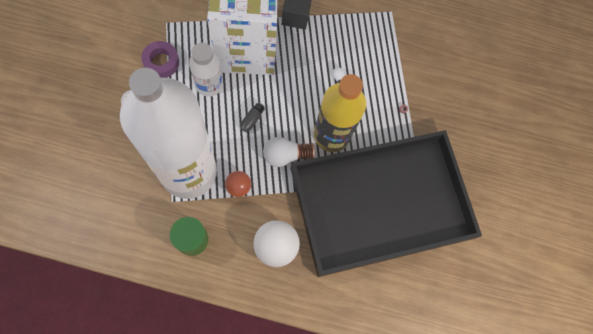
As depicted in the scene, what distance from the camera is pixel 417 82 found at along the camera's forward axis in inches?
33.90

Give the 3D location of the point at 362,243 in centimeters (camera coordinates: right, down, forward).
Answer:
(10.0, 11.7, 77.0)

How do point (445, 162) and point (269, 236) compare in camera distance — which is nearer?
point (269, 236)

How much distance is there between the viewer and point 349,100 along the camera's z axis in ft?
2.17

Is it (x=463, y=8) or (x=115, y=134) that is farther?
(x=463, y=8)

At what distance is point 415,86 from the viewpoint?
85.9 centimetres

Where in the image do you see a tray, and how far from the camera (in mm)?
(383, 202), 791 mm

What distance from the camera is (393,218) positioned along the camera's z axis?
784 mm

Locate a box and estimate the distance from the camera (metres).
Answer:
(243, 34), 0.726 metres

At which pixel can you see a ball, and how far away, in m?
[237, 183], 0.746 m

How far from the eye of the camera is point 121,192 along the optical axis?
77.2cm

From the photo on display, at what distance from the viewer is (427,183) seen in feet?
2.64

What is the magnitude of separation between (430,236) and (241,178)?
304 mm

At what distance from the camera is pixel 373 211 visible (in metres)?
0.79

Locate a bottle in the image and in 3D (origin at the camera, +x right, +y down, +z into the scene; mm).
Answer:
(169,133), at (-136, -36, 540)

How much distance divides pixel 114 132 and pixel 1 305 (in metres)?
0.94

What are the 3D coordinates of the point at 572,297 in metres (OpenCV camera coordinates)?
(0.423, 0.200, 0.773)

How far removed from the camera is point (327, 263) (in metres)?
0.76

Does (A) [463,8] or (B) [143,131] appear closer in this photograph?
(B) [143,131]

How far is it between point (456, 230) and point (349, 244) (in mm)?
170

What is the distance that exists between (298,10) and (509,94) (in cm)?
38.8
